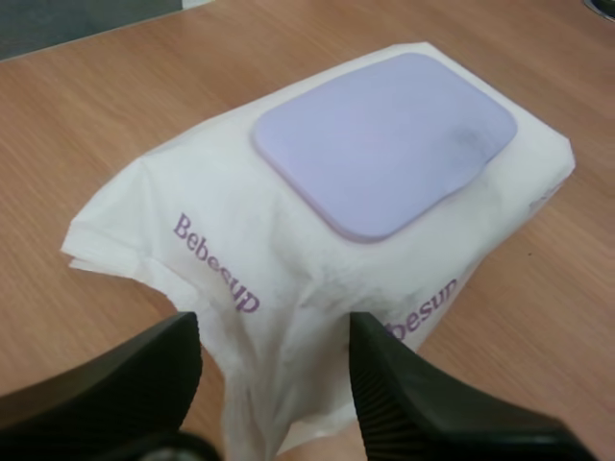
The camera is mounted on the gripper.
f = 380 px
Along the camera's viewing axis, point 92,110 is 22 cm out.
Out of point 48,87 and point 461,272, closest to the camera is point 461,272.
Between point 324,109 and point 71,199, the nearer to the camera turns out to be point 324,109.
